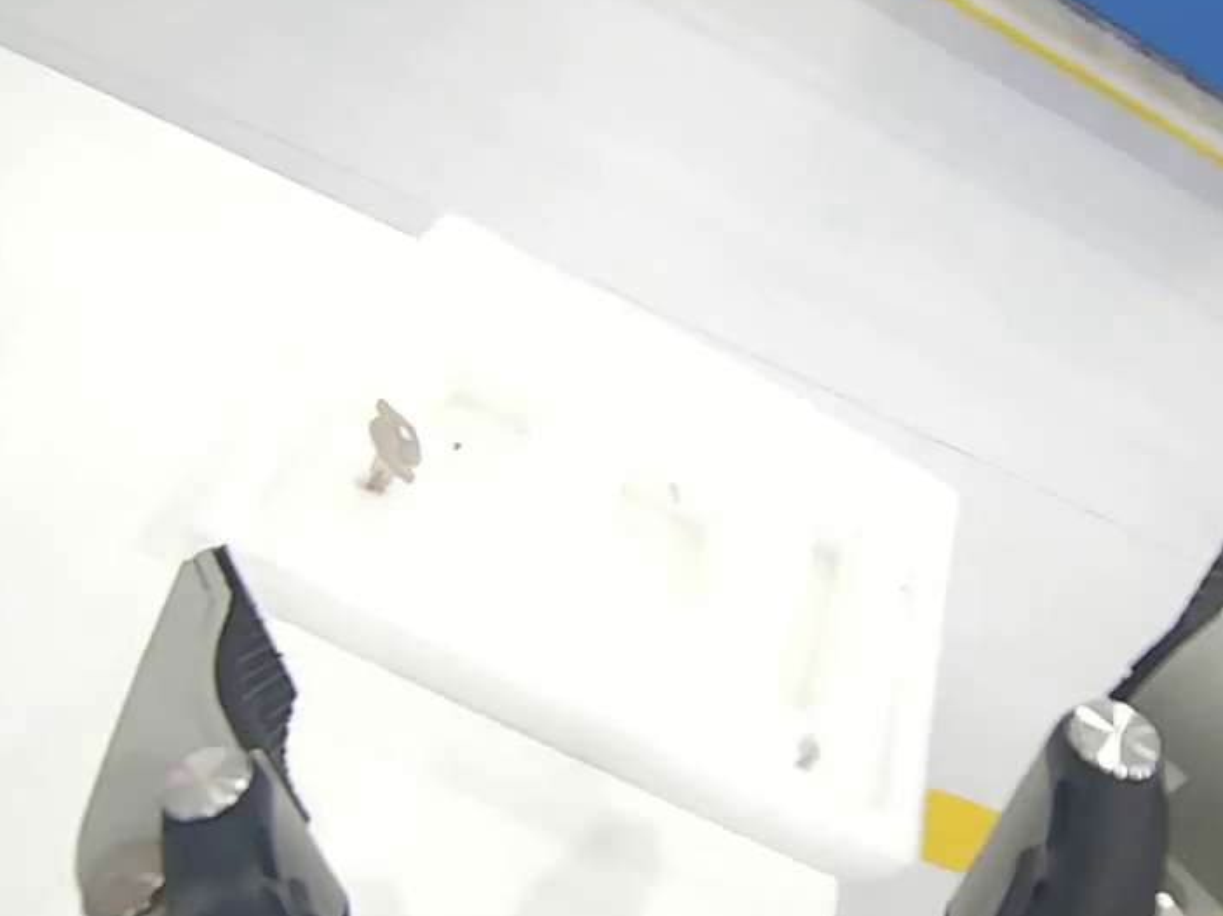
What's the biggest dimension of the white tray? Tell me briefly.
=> 11.9 inches, roughly.
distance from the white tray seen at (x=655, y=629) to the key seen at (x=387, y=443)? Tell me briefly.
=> approx 5.0 inches
